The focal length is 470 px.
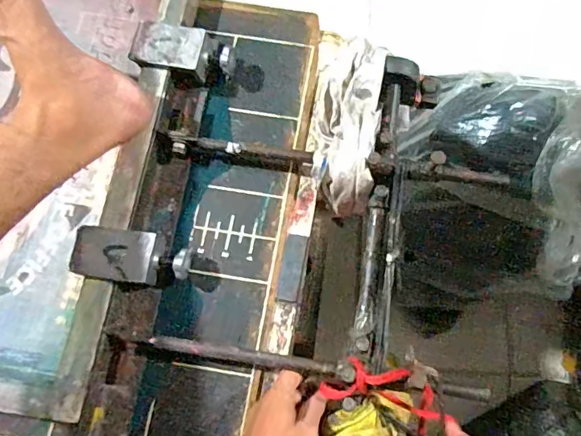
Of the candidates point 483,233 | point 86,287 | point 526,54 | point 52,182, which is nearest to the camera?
point 52,182

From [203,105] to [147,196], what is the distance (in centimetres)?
12.9

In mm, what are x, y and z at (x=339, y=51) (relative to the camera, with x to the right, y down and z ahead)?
(64, -214, 599)

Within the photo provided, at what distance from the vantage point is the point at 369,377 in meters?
0.46

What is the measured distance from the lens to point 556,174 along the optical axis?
2.704 ft

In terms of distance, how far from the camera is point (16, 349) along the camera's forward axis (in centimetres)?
55.3

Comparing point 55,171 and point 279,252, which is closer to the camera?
point 55,171

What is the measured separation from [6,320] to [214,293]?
231 millimetres

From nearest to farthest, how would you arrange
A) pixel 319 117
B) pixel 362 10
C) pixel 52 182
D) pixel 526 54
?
pixel 52 182 → pixel 319 117 → pixel 526 54 → pixel 362 10

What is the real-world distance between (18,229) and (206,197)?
8.55 inches

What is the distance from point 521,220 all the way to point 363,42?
0.53 m

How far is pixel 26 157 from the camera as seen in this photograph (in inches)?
17.58

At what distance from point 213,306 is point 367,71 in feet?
1.05

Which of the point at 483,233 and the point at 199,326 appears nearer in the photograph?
the point at 199,326

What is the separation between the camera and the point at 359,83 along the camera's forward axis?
1.768 feet

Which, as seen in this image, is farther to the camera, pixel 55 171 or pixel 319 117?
pixel 319 117

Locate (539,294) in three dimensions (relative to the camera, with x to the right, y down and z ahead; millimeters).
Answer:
(506, 157, 921)

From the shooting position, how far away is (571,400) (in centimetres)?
111.7

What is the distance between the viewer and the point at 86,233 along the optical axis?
523 mm

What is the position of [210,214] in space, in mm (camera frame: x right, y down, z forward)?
(-92, -5, 569)

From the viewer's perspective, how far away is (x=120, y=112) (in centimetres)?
51.2

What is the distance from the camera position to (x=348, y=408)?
0.48 m

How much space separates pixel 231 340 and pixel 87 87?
29.7 cm
